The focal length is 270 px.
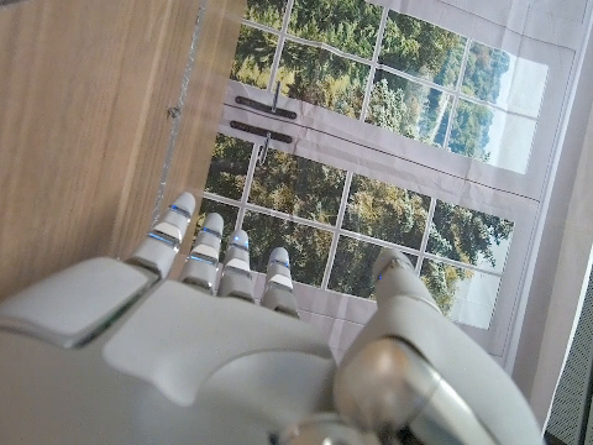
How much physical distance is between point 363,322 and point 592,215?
0.578 m

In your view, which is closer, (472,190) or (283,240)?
(283,240)

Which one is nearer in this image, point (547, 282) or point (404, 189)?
point (404, 189)

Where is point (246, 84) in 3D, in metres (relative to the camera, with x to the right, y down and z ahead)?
(-0.100, -0.251, 0.547)

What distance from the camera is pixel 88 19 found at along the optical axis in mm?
124

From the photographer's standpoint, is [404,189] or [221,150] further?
[404,189]

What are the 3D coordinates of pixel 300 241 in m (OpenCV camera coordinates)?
(0.007, 0.037, 0.558)

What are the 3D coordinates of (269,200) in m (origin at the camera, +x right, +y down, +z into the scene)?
(-0.055, -0.039, 0.549)

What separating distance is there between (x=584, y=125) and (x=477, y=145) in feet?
0.886

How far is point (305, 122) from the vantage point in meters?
0.562

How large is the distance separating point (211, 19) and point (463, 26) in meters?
0.574

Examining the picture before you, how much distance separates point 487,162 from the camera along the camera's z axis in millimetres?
633

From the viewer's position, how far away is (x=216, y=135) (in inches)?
21.02

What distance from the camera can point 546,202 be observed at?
0.655 m

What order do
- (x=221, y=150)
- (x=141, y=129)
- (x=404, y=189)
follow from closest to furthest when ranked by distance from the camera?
(x=141, y=129), (x=221, y=150), (x=404, y=189)

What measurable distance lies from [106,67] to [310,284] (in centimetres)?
47.7

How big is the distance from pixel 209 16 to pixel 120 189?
0.236 m

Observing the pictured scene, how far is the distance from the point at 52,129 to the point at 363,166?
53.2 cm

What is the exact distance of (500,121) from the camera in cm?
63.9

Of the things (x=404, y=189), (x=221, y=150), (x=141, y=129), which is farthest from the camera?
(x=404, y=189)

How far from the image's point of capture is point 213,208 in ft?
1.743

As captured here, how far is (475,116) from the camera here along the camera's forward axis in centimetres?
63.0

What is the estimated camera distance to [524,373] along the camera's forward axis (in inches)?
25.32
